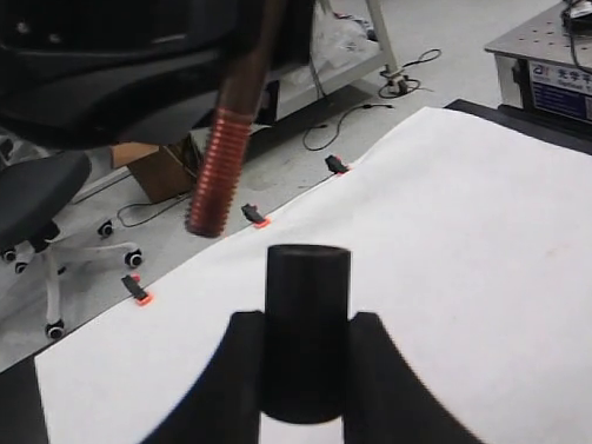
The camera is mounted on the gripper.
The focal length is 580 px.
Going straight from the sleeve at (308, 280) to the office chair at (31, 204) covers six feet.
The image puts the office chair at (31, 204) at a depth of six feet.
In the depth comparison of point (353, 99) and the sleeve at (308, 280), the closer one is the sleeve at (308, 280).
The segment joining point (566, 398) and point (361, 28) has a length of eight feet.
